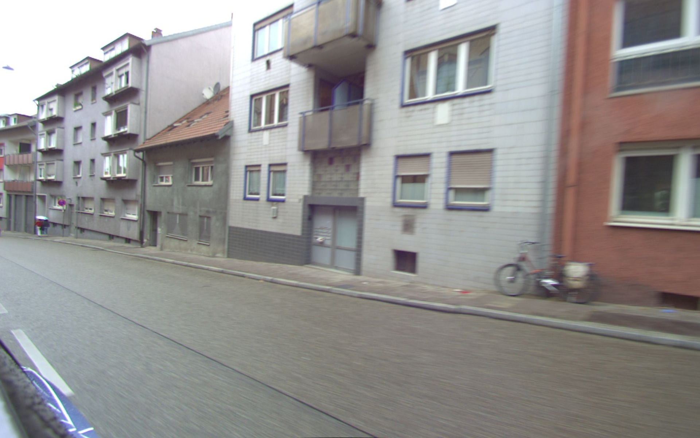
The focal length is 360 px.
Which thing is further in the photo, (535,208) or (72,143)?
(72,143)

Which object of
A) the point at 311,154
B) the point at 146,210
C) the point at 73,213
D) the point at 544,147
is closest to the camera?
the point at 544,147

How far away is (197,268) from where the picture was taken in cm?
1330

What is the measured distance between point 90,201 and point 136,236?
10192 millimetres

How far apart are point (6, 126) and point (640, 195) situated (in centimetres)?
5673

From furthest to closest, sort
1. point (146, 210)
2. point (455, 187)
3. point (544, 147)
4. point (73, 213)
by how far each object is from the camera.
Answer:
1. point (73, 213)
2. point (146, 210)
3. point (455, 187)
4. point (544, 147)

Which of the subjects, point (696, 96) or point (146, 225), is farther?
point (146, 225)

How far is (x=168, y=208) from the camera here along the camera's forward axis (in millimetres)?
19164

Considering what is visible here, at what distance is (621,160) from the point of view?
6755mm

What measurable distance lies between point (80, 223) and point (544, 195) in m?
33.4

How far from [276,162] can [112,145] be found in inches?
727

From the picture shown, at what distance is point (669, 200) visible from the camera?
20.8ft

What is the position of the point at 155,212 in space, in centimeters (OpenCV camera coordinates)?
(-1060, -30, 2040)

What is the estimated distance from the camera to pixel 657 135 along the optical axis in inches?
248

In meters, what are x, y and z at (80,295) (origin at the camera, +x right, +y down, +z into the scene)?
(-5.66, 1.60, 7.78)

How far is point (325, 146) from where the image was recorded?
37.2 feet

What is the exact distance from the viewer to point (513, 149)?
781 centimetres

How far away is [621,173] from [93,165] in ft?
108

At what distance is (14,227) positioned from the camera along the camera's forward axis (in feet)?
131

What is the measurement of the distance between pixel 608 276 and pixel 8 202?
54611mm

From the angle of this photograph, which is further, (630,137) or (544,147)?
(544,147)

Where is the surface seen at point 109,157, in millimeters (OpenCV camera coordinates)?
(-15748, -3945, 24339)

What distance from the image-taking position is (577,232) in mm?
7052
